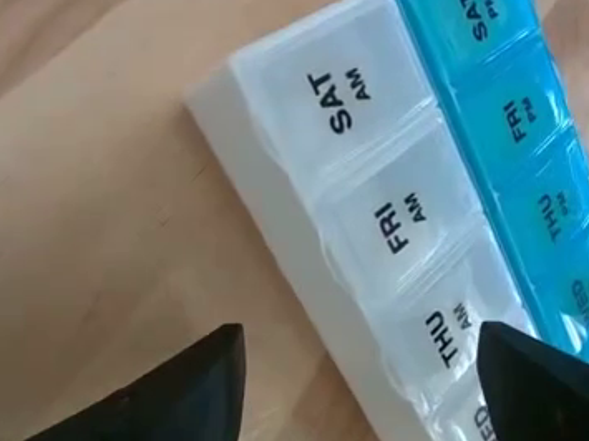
| distant one of the spot at pixel [477, 106], the spot at pixel [501, 370] | the spot at pixel [477, 106] |
| the spot at pixel [189, 342] depth | 0.120 metres |
| extra depth of the spot at pixel [344, 232] over the spot at pixel [550, 385] | 0.031 metres |
| the spot at pixel [181, 257] camera distance | 0.121 metres |
| Euclidean distance the spot at pixel [477, 106] to the spot at pixel [181, 257] | 0.076 metres |
| depth reading for the spot at pixel [332, 222] | 0.106 metres |
